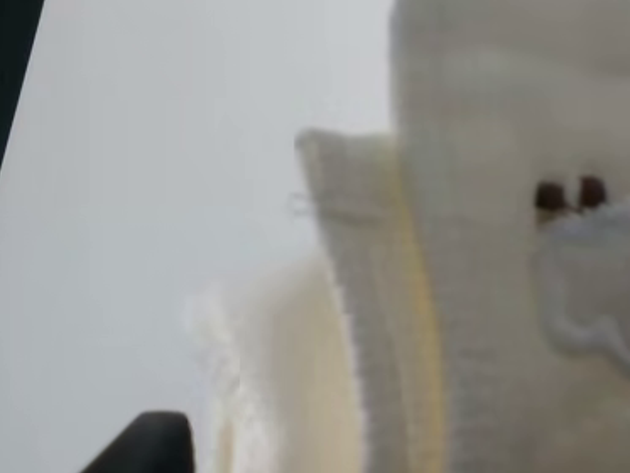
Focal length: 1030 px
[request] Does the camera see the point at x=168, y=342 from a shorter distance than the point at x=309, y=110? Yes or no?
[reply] no
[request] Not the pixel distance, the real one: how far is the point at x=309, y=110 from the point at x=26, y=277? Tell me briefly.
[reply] The distance is about 7.5 in.
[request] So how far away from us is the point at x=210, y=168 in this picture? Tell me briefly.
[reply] 12.8 in.
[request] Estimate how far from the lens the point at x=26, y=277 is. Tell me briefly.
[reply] I'd estimate 17.0 in.
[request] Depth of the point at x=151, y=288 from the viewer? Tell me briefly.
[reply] Roughly 13.9 in.
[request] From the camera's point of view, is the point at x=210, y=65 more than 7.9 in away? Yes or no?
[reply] yes
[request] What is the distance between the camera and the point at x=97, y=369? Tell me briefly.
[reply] 14.9 in or so.
